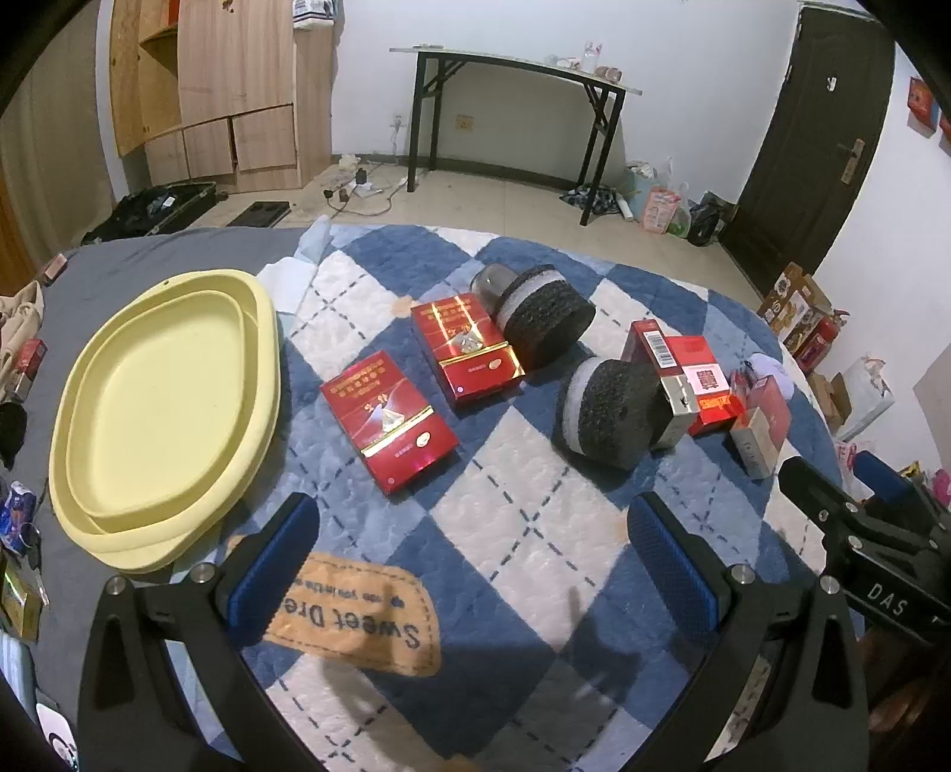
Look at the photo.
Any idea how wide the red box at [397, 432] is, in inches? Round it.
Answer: Approx. 2 in.
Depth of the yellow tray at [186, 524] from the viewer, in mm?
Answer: Approx. 166 mm.
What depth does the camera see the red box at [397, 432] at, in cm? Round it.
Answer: Approx. 23 cm.
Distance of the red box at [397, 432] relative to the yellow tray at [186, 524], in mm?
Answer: Approx. 155 mm.
